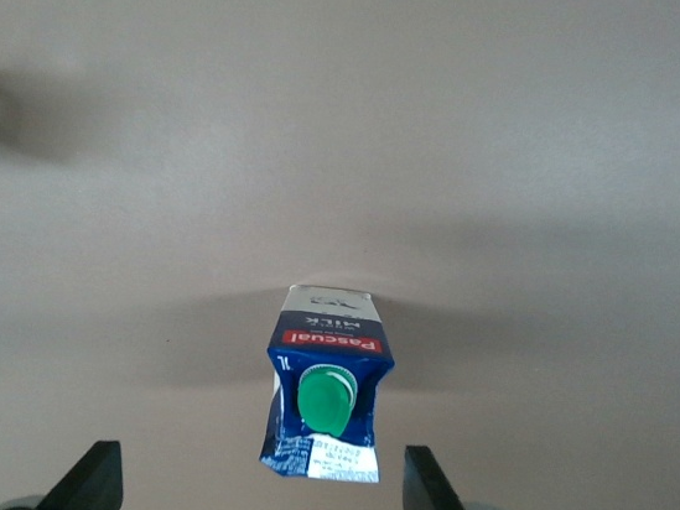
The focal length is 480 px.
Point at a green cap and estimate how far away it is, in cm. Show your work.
Pixel: (327, 386)
Edges: (315, 431), (334, 365)
Size in pixels = √((334 - 315)² + (431 - 365)²) = 69 px
Actual size ≈ 3.6 cm
Distance = focal length · actual size / size in pixels = 480 · 3.6 / 69 = 25.0 cm
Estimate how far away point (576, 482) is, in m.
0.475
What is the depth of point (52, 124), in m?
0.435
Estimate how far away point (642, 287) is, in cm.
43.6
